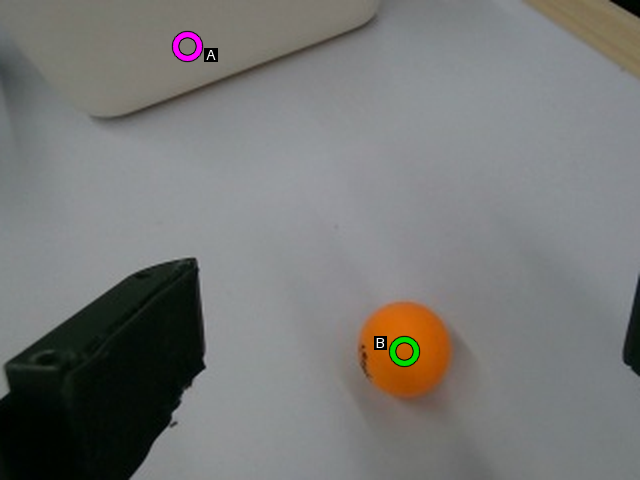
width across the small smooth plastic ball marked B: 0.038 metres
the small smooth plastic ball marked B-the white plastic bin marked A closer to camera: The small smooth plastic ball
